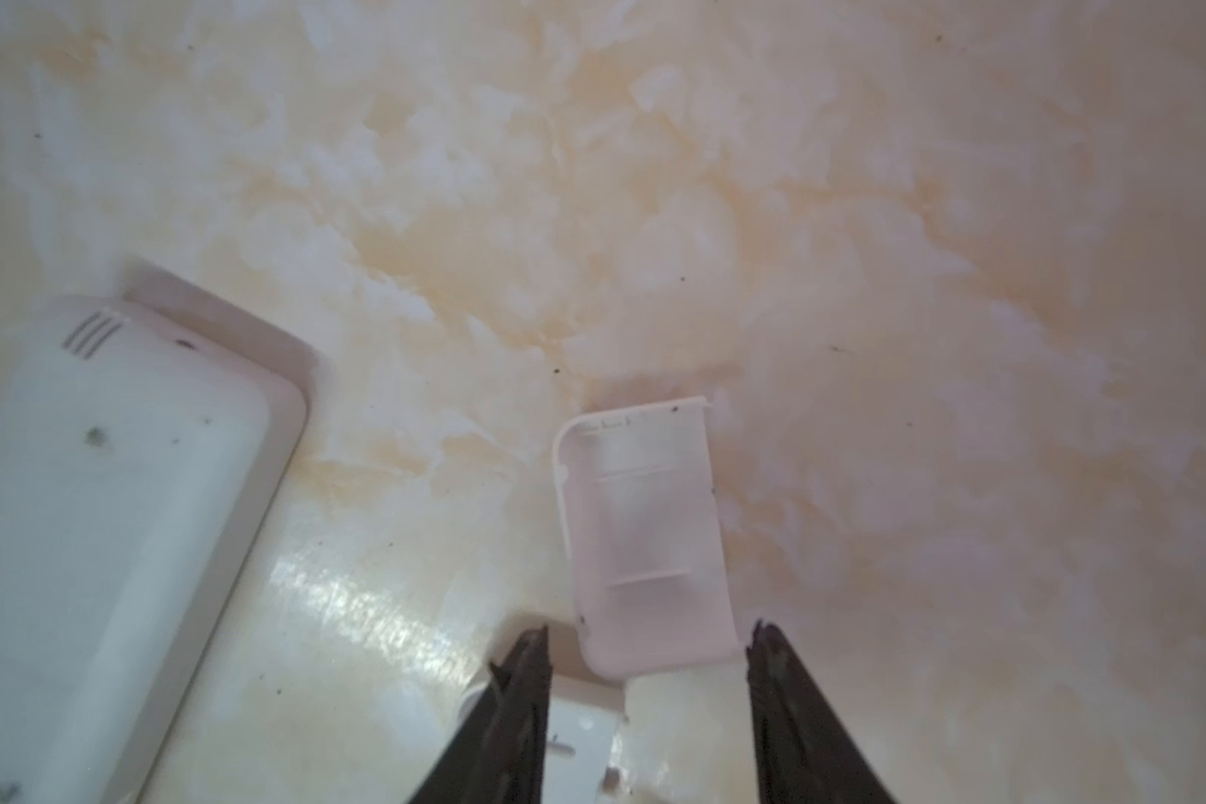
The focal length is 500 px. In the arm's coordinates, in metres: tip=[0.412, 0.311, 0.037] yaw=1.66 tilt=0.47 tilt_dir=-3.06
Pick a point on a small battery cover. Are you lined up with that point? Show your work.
Small battery cover: pixel (644, 537)
Going straight down, the gripper lands at: (637, 597)
Offset right in the picture ≈ 0.001 m
Offset up in the picture ≈ 0.014 m
Picture right, in the arm's axes = (cos(yaw), sin(yaw)) = (cos(1.66), sin(1.66)) = (-0.089, 0.996)
Picture up, in the arm's axes = (-sin(yaw), cos(yaw)) = (-0.996, -0.089)
Move = offset right × picture right + offset up × picture up = 0.001 × (-0.089, 0.996) + 0.014 × (-0.996, -0.089) = (-0.014, 0.000) m
New position = tip + move = (0.412, 0.311) + (-0.014, 0.000) = (0.398, 0.311) m
Distance to move = √((-0.014)² + 0.000²) = 0.014 m
Lined up (within 0.02 m)? 0.014 < 0.02, so yes
